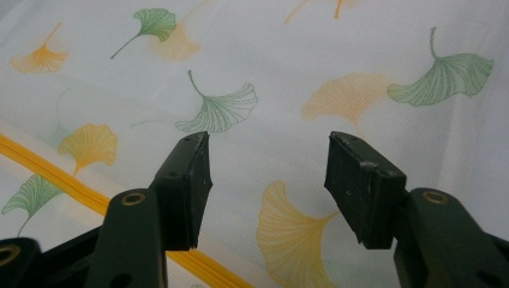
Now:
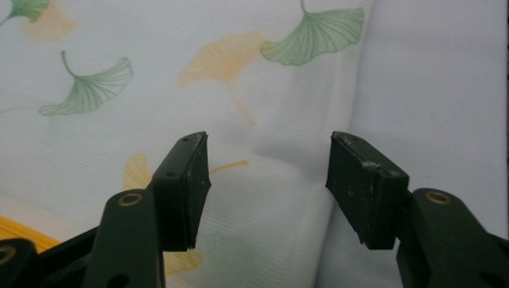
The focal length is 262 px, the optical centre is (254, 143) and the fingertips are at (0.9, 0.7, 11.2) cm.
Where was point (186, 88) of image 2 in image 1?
[312, 120]
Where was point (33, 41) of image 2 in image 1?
[161, 58]
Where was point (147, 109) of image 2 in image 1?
[275, 136]
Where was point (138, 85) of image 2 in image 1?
[264, 112]
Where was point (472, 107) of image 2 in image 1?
out of view
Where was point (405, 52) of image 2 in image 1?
out of view
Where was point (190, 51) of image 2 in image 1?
[313, 84]
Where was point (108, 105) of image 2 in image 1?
[237, 127]
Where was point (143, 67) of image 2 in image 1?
[267, 95]
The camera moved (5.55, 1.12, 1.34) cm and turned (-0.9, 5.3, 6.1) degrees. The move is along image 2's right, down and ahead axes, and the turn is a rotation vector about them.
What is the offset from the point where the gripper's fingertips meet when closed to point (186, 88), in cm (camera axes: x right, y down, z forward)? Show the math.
In image 1: (312, 120)
Lens distortion: small
Corrected for the turn = (312, 120) rotated by (0.9, -5.3, -6.1) degrees = (284, 112)
Parallax in x = 284 - 186 = 98 px
Pixels from centre = 284 - 254 = 30 px
Depth = (focal length * move right - pixels from centre * move ahead) / parallax = (262 * 5.55 - 30 * 1.34) / 98 = (1454.1 - 40.2) / 98 = 1413.9 / 98 = 14.4 cm
Right of the camera = (x - centre x) * depth / focal length = (186 - 254) * 14.4 / 262 = -3.7 cm
Down from the camera = (y - centre y) * depth / focal length = (88 - 143) * 14.4 / 262 = -3.0 cm
Offset = (right, down, depth) - fingertips = (-3.7, -3.0, 14.4) - (0.9, 0.7, 11.2) = (-4.6, -3.7, 3.2) cm
Between the fingers? no
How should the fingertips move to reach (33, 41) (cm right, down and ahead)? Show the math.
In image 1: (161, 58)
Lens distortion: small
Corrected for the turn = (161, 58) rotated by (0.9, -5.3, -6.1) degrees = (123, 62)
Parallax in x = 123 - 33 = 90 px
Pixels from centre = 123 - 254 = -131 px
Depth = (focal length * move right - pixels from centre * move ahead) / parallax = (262 * 5.55 - (-131) * 1.34) / 90 = (1454.1 - (-175.54)) / 90 = 1629.64 / 90 = 18.1 cm
Right of the camera = (x - centre x) * depth / focal length = (33 - 254) * 18.1 / 262 = -15.3 cm
Down from the camera = (y - centre y) * depth / focal length = (41 - 143) * 18.1 / 262 = -7.0 cm
Offset = (right, down, depth) - fingertips = (-15.3, -7.0, 18.1) - (0.9, 0.7, 11.2) = (-16.2, -7.7, 6.9) cm
Between the fingers? no
